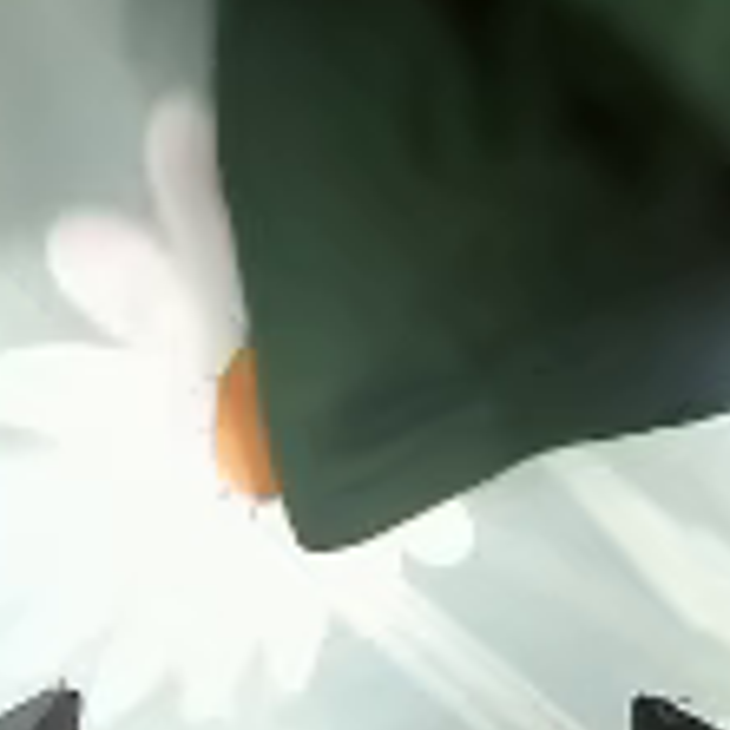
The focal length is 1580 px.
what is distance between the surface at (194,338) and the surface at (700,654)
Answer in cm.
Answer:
20.2
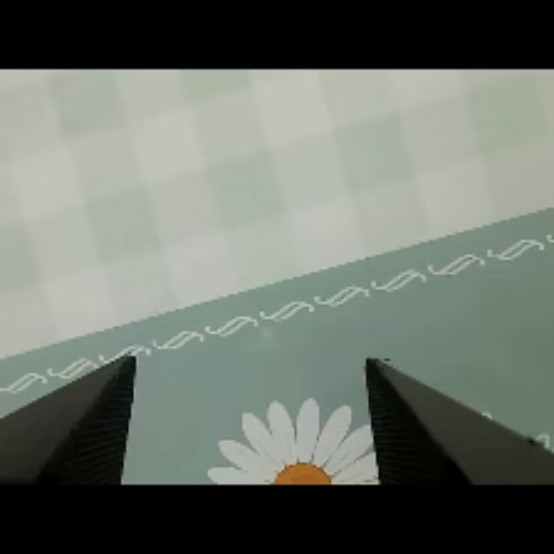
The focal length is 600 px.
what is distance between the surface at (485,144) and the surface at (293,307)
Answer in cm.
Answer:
14.6
